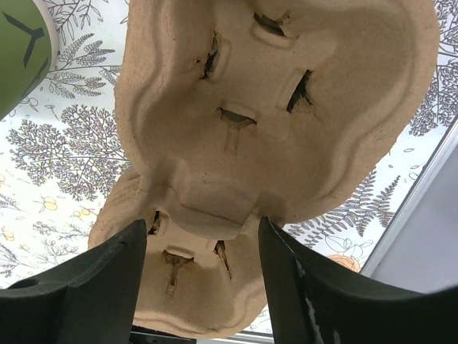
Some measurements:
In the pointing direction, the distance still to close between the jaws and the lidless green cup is 0.051 meters.
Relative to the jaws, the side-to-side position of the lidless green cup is 0.083 meters to the left.
